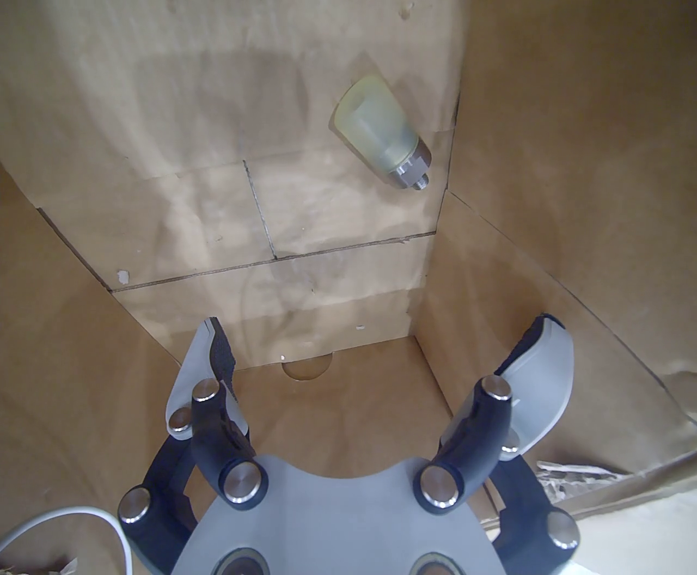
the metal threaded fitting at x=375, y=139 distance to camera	5.1 inches
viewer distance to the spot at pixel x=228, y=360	4.1 inches
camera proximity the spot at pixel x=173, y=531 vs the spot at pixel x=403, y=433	The spot at pixel x=173, y=531
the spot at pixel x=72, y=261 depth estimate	5.9 inches
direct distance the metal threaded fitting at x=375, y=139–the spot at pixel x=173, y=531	6.3 inches
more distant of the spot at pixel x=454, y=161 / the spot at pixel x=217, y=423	The spot at pixel x=454, y=161
